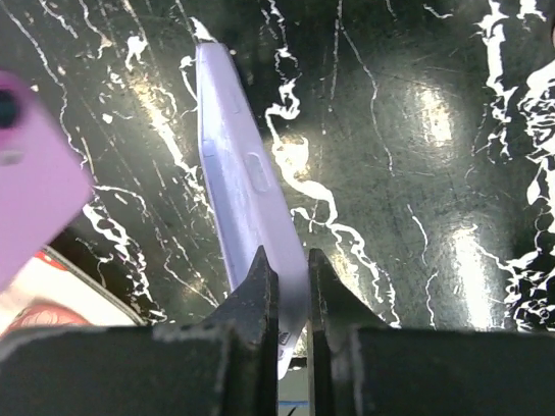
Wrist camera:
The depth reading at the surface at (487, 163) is 8.5 in.
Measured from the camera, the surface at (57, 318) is 15.2 in away.
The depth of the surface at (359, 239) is 10.6 in.
